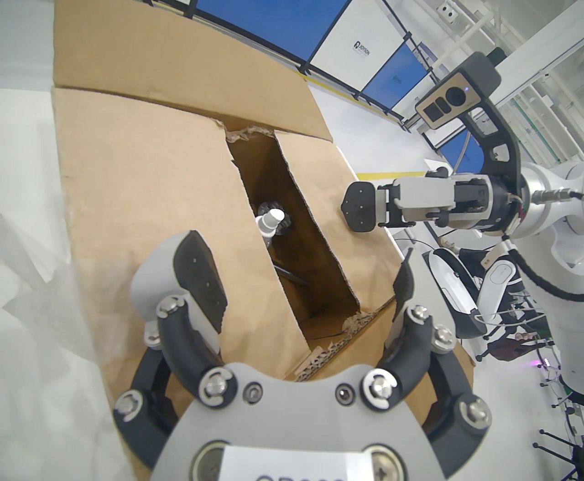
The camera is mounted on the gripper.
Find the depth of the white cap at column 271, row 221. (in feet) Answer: 0.7
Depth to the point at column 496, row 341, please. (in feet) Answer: 6.3
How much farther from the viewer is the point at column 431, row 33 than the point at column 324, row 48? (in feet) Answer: 6.6
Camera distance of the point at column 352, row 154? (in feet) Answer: 8.0
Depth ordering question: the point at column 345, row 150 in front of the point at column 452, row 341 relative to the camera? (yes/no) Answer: no
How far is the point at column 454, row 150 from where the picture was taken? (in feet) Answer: 19.6
